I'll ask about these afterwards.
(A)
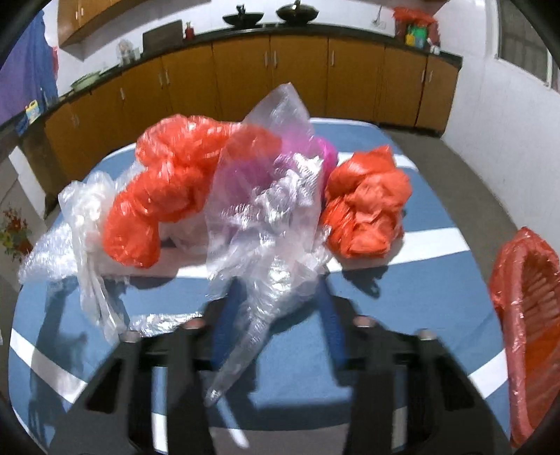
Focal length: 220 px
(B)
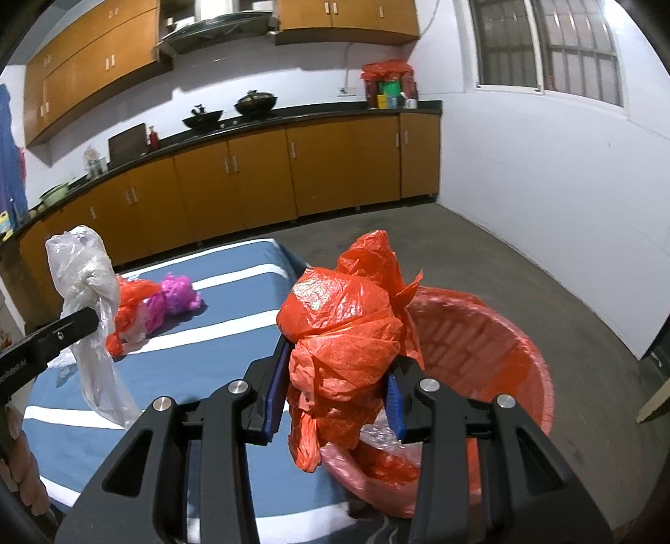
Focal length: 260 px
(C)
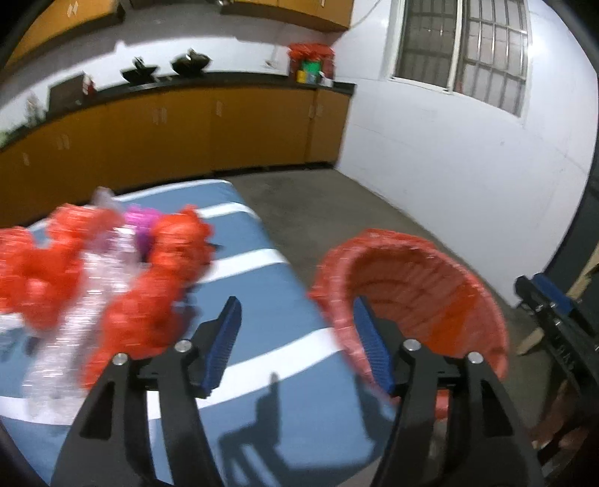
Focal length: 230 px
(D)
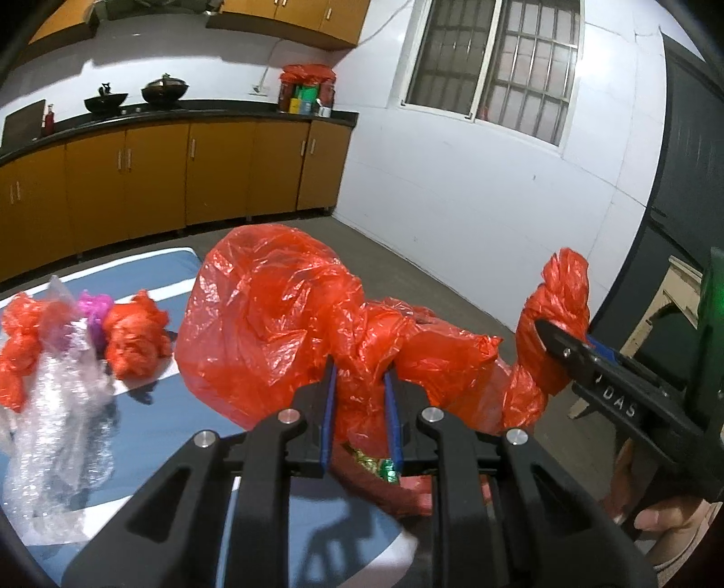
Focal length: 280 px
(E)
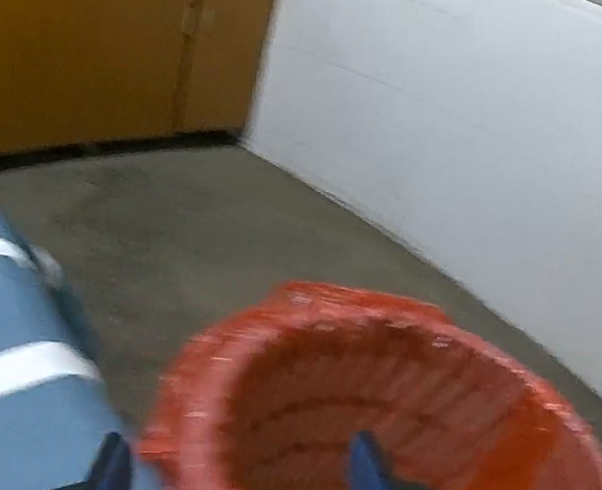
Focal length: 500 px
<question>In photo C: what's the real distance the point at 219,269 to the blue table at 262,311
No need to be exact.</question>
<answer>Roughly 0.08 m in a straight line.</answer>
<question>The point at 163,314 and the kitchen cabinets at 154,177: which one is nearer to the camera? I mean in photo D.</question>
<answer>Should be the point at 163,314.</answer>
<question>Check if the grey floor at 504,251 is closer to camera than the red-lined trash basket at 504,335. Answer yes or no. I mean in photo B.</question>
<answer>No.</answer>
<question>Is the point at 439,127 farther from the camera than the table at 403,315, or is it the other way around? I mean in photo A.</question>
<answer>The point at 439,127, by depth.</answer>
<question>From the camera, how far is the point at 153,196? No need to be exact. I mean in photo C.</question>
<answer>0.37 m from the camera.</answer>
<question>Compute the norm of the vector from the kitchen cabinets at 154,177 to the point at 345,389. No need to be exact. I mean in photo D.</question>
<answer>About 1.63 m apart.</answer>
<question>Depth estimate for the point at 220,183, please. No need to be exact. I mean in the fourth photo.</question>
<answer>It's 1.41 m away.</answer>
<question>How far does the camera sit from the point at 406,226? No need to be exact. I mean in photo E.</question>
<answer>I'd say 1.68 m.</answer>
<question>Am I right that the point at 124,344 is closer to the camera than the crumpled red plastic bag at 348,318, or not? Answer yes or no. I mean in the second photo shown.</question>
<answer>No.</answer>
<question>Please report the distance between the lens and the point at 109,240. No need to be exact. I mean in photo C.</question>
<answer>Approximately 0.19 m.</answer>
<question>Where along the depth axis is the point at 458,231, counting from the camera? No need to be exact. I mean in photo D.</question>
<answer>Maybe 1.47 m.</answer>
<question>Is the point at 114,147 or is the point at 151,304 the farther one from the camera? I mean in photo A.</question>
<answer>I think the point at 114,147.</answer>
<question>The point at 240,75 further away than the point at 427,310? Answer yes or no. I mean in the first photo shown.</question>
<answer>Yes.</answer>
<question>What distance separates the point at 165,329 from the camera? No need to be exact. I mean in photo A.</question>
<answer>0.12 m from the camera.</answer>
